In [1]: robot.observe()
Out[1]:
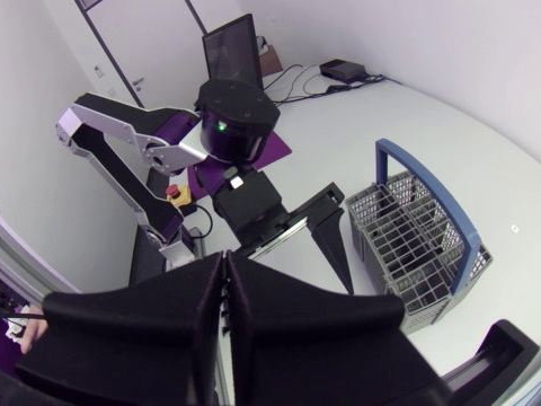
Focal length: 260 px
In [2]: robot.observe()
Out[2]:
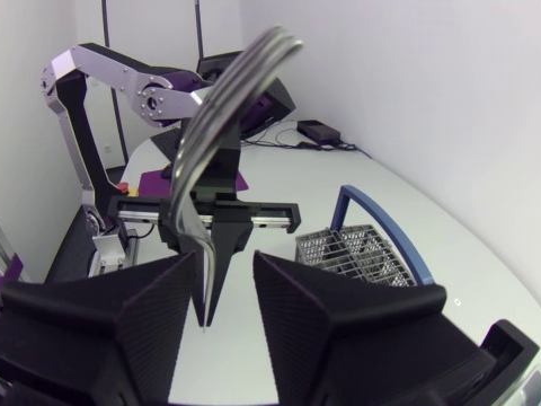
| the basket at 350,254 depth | 14.4in |
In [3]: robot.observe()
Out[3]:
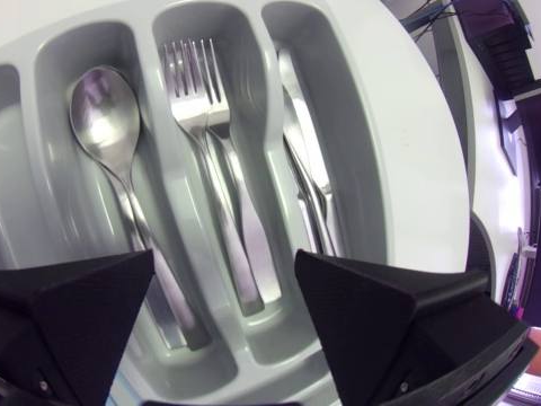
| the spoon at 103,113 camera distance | 4.6in |
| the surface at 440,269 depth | 12.7in |
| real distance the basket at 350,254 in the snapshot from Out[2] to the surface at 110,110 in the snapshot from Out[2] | 114.5in |
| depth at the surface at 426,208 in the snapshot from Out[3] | 11.4in |
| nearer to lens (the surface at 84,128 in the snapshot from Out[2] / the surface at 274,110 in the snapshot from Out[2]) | The surface at 274,110 in the snapshot from Out[2] |
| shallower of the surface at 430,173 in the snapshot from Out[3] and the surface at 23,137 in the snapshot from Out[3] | The surface at 23,137 in the snapshot from Out[3] |
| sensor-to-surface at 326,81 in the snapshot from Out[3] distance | 6.7in |
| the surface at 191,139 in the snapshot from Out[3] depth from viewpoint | 6.1in |
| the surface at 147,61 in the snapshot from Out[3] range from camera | 3.9in |
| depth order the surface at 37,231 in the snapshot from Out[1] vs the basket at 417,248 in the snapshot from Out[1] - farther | The surface at 37,231 in the snapshot from Out[1] |
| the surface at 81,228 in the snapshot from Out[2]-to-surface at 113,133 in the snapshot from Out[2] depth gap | 31.1in |
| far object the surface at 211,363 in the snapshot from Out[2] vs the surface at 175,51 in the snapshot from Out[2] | The surface at 175,51 in the snapshot from Out[2] |
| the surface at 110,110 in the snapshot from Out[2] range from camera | 90.3in |
